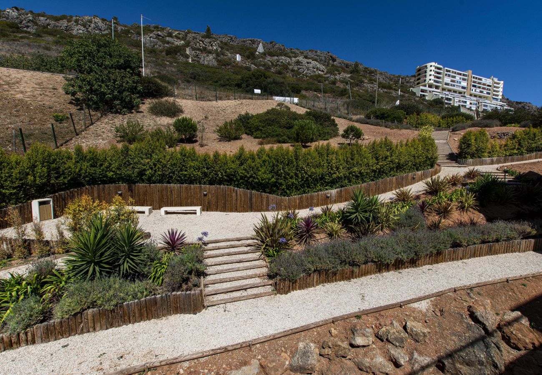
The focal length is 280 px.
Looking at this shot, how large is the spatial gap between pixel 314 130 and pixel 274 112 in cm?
647

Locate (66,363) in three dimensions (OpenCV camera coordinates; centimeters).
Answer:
(-318, 274, 428)

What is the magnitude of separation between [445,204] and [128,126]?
20.5 m

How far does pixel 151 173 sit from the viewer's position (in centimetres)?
1171

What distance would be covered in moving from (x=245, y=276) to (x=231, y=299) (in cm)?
86

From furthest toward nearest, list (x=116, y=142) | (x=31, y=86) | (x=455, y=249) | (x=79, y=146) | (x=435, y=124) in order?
(x=435, y=124)
(x=31, y=86)
(x=116, y=142)
(x=79, y=146)
(x=455, y=249)

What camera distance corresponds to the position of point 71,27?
55.1 m

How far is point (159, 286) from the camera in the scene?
581 cm

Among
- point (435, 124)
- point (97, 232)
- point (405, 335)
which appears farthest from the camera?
point (435, 124)

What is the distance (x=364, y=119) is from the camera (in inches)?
1219

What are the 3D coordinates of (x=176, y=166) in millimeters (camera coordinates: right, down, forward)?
(-4018, -918, 11781)

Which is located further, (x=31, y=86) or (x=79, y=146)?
(x=31, y=86)

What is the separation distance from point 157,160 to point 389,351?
10.6 metres

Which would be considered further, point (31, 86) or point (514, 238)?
point (31, 86)

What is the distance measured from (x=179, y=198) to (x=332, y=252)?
741 cm

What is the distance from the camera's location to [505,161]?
18.3 m

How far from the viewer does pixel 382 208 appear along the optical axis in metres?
9.42

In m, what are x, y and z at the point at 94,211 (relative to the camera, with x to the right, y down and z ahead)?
(-5.39, 0.72, 8.42)

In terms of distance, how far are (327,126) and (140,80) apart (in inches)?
746

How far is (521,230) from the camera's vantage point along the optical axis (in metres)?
8.77

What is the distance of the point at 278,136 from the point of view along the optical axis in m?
22.0

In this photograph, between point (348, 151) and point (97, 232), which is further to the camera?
point (348, 151)

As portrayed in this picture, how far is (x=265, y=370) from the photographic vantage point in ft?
14.1
